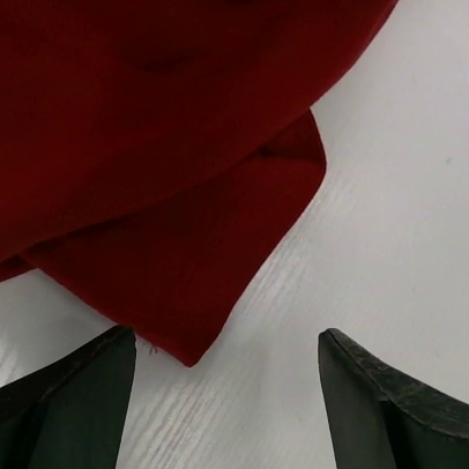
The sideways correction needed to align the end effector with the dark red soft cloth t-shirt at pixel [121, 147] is 2.9 cm to the left.
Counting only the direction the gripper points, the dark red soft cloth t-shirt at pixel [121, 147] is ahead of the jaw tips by 2.8 cm.
